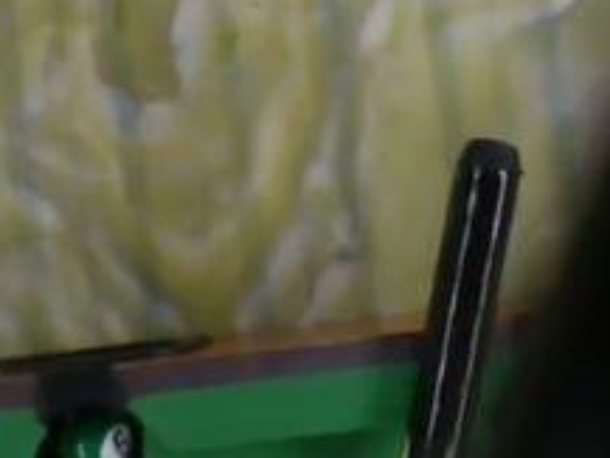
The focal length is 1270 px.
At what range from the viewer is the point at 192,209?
461mm

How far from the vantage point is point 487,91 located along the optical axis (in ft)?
1.589

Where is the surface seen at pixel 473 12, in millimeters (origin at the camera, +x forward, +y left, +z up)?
(484, -63, 81)

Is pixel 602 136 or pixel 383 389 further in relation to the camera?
pixel 602 136

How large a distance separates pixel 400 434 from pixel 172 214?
0.374 ft

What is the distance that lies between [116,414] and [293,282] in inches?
3.96

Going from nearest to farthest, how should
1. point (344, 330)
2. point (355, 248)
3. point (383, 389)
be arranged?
point (383, 389)
point (344, 330)
point (355, 248)

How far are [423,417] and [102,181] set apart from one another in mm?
147

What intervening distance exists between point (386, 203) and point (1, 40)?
15.4 centimetres

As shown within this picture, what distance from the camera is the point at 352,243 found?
473 millimetres

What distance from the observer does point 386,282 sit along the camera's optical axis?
476 mm

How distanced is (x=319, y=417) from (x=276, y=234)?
9.0 cm

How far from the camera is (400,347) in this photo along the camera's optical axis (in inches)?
15.84

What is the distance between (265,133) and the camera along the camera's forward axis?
18.39 inches

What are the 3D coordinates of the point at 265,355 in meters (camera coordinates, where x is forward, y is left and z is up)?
(0.395, 0.012, -0.039)

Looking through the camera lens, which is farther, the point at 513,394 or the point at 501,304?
the point at 501,304

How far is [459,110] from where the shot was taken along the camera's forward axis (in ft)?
1.582

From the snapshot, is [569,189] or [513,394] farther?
[569,189]

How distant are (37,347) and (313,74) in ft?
0.466

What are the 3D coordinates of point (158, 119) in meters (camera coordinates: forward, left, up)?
(0.460, 0.053, 0.040)

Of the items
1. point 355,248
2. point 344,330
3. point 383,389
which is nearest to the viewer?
point 383,389

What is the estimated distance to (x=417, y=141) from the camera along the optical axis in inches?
18.85

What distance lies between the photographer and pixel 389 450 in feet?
1.387
